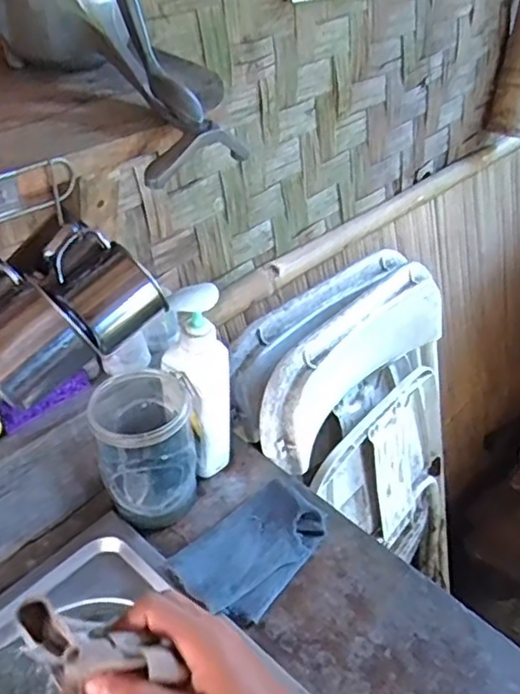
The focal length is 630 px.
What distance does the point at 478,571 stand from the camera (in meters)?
1.34

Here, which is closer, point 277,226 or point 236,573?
point 236,573

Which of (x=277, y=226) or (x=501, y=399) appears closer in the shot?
(x=277, y=226)

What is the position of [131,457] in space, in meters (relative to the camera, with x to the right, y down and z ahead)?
(-0.127, 0.110, 0.646)

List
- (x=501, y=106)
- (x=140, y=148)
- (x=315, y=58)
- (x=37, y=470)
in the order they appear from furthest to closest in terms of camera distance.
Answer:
(x=501, y=106), (x=315, y=58), (x=37, y=470), (x=140, y=148)

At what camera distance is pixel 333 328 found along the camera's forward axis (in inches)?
32.83

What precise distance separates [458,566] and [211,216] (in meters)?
0.97

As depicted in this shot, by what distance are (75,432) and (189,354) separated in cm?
14.8

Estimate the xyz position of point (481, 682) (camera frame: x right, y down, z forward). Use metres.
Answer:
(0.202, 0.306, 0.561)

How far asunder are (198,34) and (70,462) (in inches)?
19.42

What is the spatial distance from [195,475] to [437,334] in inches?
20.28

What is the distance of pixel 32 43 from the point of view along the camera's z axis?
0.54m

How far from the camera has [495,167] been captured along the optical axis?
1312mm

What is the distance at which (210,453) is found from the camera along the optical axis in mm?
731

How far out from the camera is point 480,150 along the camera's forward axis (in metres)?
1.26

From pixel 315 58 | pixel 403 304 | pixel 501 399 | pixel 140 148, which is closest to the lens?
pixel 140 148

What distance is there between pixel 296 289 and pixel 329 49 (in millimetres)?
342

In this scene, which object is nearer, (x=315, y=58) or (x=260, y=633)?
(x=260, y=633)

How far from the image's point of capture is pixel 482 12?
1.13 m

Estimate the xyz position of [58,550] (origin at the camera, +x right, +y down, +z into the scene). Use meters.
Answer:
(-0.212, 0.216, 0.694)

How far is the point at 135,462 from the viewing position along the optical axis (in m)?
0.65

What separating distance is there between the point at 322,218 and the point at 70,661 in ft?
2.47

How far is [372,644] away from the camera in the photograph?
0.60 m
